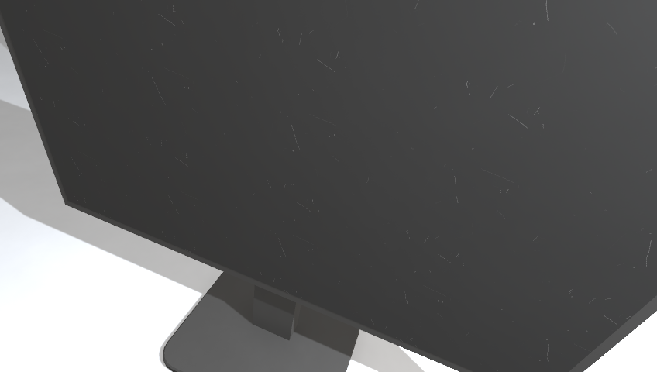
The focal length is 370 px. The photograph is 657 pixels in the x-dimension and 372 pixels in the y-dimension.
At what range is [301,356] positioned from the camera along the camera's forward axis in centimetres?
46.8

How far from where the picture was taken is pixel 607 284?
26.8cm

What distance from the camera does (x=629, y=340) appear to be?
1.914 feet

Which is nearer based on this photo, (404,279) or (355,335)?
(404,279)

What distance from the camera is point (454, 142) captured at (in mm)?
251

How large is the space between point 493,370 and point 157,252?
1.593ft

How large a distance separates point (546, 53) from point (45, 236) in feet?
2.229

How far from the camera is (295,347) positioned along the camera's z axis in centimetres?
47.7

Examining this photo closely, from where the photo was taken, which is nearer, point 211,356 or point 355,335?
point 211,356

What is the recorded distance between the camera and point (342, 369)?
46.4 centimetres

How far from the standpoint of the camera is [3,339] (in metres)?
0.437

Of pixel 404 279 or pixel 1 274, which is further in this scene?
pixel 1 274

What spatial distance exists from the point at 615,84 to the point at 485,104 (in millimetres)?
66

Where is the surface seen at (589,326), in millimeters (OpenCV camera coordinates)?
(209, 113, 294)

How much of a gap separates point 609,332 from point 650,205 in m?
0.122

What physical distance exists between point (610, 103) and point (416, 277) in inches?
7.67

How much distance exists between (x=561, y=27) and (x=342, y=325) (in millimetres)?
435

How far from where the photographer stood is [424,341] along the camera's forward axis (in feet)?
1.224

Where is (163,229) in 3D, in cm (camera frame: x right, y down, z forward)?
(-19.2, 5.1, 42.8)

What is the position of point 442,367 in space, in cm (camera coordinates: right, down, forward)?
(15.4, 24.7, 49.7)

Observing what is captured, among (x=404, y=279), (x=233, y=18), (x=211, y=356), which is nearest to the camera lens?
(x=233, y=18)

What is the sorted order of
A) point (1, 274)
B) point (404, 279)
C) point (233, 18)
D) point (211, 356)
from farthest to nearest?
1. point (1, 274)
2. point (211, 356)
3. point (404, 279)
4. point (233, 18)

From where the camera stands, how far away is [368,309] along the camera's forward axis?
1.237 ft
